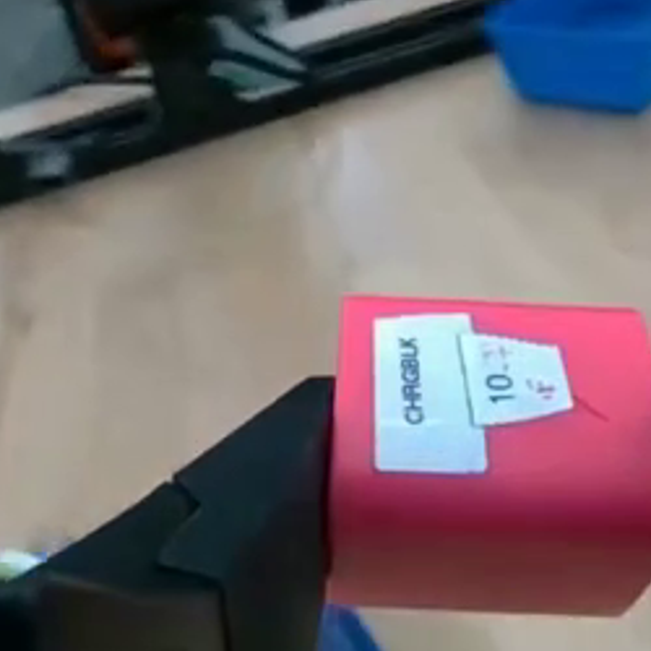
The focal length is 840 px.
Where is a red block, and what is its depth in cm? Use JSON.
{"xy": [514, 519], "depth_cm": 8.9}
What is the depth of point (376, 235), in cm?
47.4
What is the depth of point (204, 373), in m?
0.412
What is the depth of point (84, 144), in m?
0.589
